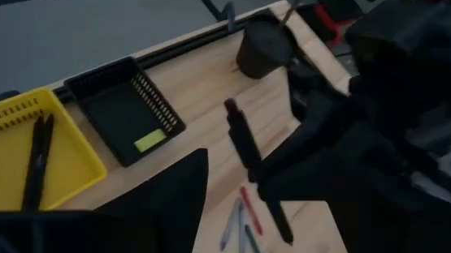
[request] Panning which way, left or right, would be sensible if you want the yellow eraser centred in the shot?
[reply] Left
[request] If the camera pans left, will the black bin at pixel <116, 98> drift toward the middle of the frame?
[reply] Yes
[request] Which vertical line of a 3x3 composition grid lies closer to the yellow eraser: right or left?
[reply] Left
